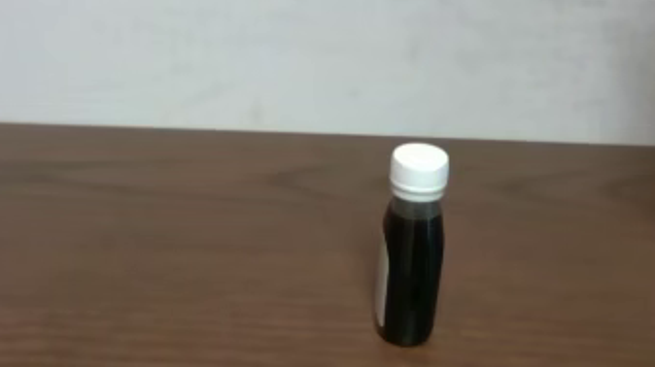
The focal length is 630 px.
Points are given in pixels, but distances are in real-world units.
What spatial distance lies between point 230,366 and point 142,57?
35.0 centimetres

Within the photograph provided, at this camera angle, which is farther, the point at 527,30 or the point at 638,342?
the point at 527,30

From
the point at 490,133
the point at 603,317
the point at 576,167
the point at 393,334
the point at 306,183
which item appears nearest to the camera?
the point at 393,334

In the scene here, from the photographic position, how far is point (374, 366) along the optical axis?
0.35m

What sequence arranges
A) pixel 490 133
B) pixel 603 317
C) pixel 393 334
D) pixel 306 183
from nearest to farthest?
pixel 393 334
pixel 603 317
pixel 306 183
pixel 490 133

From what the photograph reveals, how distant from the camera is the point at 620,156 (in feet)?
1.97

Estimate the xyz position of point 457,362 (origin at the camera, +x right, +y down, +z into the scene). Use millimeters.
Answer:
(74, 102, 348)

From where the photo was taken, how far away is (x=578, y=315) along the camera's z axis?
0.38m

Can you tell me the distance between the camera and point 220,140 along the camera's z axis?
613 millimetres

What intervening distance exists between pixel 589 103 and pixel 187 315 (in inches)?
17.07

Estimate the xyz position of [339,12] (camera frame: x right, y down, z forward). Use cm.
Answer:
(1.2, -15.0, 57.3)

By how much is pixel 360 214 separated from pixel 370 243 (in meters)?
0.04

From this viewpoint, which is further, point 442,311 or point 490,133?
point 490,133

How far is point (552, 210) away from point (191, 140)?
334mm

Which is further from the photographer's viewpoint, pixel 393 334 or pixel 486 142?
pixel 486 142

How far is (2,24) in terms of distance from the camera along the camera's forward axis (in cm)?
59.5

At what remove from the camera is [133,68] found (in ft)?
1.99

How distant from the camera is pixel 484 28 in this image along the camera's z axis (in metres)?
0.57

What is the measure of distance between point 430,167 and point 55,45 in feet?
1.38

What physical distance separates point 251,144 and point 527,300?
30.9 centimetres

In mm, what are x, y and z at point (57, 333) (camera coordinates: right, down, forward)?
(-151, 85, 373)

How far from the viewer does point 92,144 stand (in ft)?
1.96

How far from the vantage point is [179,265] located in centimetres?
43.2
